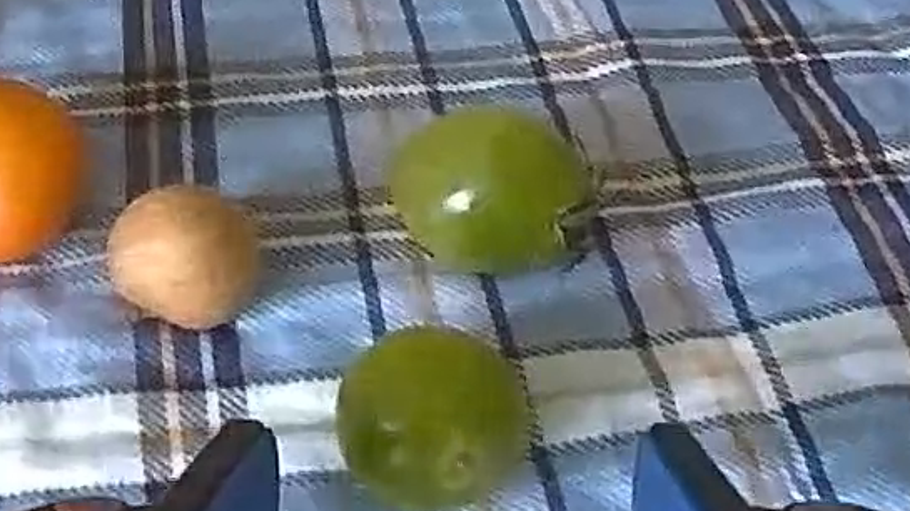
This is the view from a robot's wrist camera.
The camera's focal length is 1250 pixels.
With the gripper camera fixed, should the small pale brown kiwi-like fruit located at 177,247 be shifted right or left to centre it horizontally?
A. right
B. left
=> A. right
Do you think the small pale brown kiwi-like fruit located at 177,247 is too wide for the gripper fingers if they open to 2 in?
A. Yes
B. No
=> B. No
